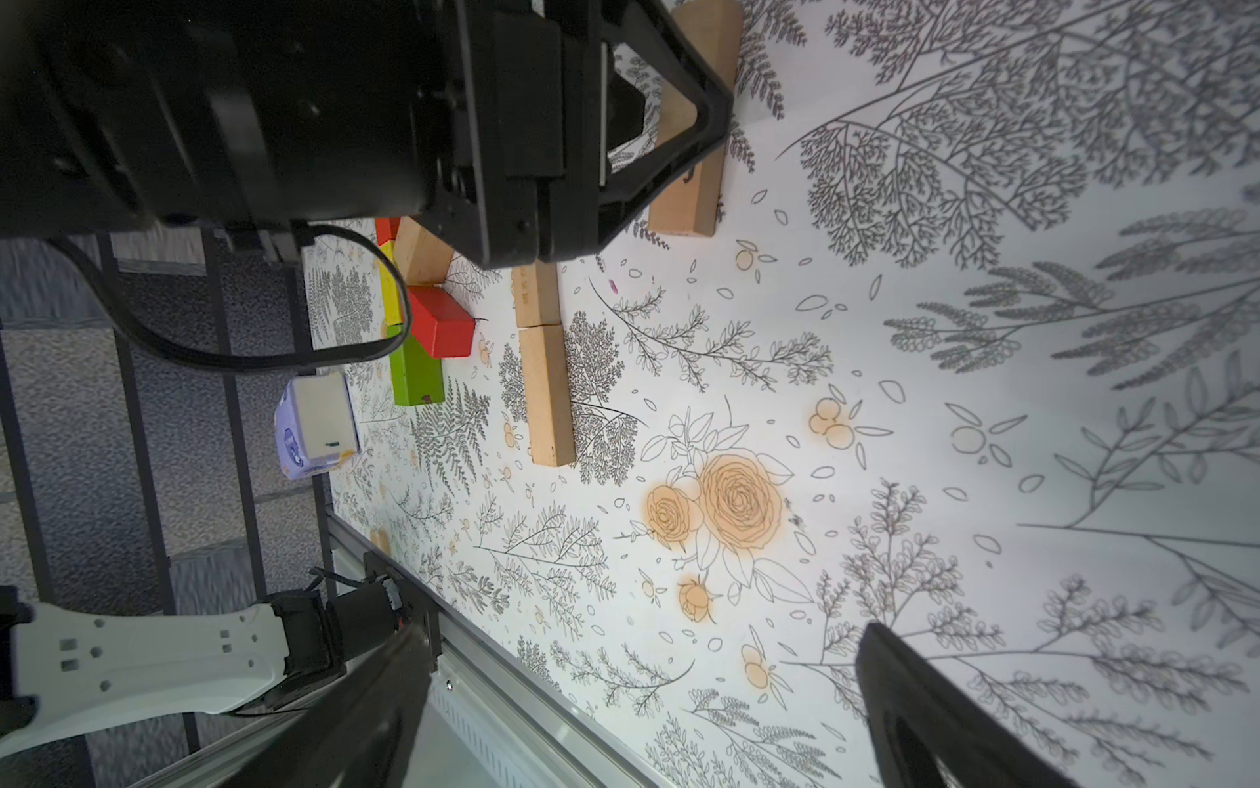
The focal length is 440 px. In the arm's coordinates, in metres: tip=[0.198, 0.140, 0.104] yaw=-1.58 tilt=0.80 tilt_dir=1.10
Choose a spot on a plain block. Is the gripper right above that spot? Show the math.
Plain block: pixel (545, 365)
Going straight down, the gripper lands at: (815, 515)
Gap right in the image ≈ -0.146 m
Gap up in the image ≈ 0.046 m
Image right, in the arm's axes = (cos(yaw), sin(yaw)) = (cos(-1.58), sin(-1.58)) = (-0.009, -1.000)
Image up, in the arm's axes = (-sin(yaw), cos(yaw)) = (1.000, -0.009)
Move = gap right × image right + gap up × image up = -0.146 × (-0.009, -1.000) + 0.046 × (1.000, -0.009) = (0.047, 0.146) m
New position = tip + move = (0.198, 0.140) + (0.047, 0.146) = (0.245, 0.286) m
Length of the move = √(0.047² + 0.146²) = 0.153 m
Lined up (within 0.02 m)? 0.153 ≥ 0.02, so no
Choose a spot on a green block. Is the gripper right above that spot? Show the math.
Green block: pixel (413, 368)
Going straight down, the gripper lands at: (815, 515)
Gap right in the image ≈ -0.310 m
Gap up in the image ≈ 0.035 m
Image right, in the arm's axes = (cos(yaw), sin(yaw)) = (cos(-1.58), sin(-1.58)) = (-0.009, -1.000)
Image up, in the arm's axes = (-sin(yaw), cos(yaw)) = (1.000, -0.009)
Move = gap right × image right + gap up × image up = -0.310 × (-0.009, -1.000) + 0.035 × (1.000, -0.009) = (0.038, 0.310) m
New position = tip + move = (0.198, 0.140) + (0.038, 0.310) = (0.236, 0.450) m
Length of the move = √(0.038² + 0.310²) = 0.312 m
Lined up (within 0.02 m)? 0.312 ≥ 0.02, so no
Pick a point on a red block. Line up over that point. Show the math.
Red block: pixel (443, 326)
Going straight down, the gripper lands at: (815, 515)
Gap right in the image ≈ -0.252 m
Gap up in the image ≈ 0.066 m
Image right, in the arm's axes = (cos(yaw), sin(yaw)) = (cos(-1.58), sin(-1.58)) = (-0.009, -1.000)
Image up, in the arm's axes = (-sin(yaw), cos(yaw)) = (1.000, -0.009)
Move = gap right × image right + gap up × image up = -0.252 × (-0.009, -1.000) + 0.066 × (1.000, -0.009) = (0.068, 0.251) m
New position = tip + move = (0.198, 0.140) + (0.068, 0.251) = (0.266, 0.391) m
Length of the move = √(0.068² + 0.251²) = 0.260 m
Lined up before moving (within 0.02 m)? 0.260 ≥ 0.02, so no
